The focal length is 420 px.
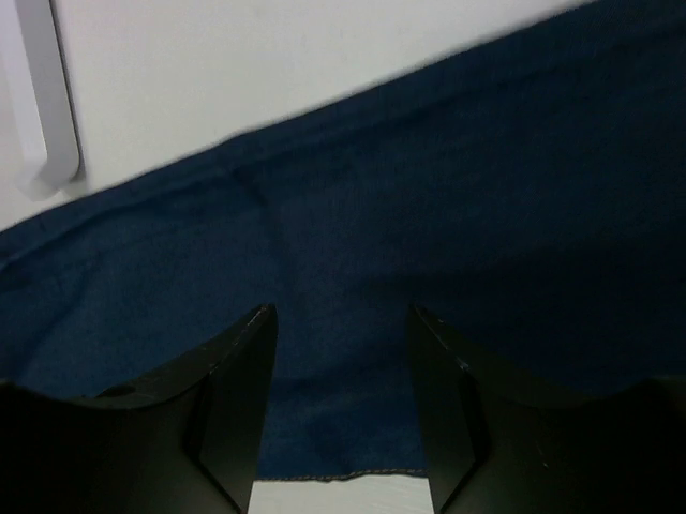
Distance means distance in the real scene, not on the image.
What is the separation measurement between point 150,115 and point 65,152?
0.070 meters

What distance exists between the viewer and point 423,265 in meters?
0.178

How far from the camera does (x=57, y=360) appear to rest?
302 mm

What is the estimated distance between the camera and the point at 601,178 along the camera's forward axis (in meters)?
0.146

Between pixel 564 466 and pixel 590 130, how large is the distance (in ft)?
0.433

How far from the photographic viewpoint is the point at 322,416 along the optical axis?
21.2cm

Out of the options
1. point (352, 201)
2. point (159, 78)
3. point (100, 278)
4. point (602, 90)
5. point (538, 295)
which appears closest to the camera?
point (602, 90)

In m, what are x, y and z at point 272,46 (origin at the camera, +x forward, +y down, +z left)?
(0.193, -0.096, 0.031)

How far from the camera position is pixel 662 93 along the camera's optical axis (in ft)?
0.440

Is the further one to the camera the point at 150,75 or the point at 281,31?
the point at 150,75

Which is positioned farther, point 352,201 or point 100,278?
point 100,278

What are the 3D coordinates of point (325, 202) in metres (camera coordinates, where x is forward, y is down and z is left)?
(0.191, -0.024, 0.006)

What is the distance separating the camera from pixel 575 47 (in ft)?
0.464

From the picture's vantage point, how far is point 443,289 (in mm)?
177

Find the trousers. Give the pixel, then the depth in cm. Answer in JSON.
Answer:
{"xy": [429, 194], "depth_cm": 17.1}

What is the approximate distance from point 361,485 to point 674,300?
0.167 meters

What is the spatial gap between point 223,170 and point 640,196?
175mm

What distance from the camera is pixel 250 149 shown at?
0.202 m
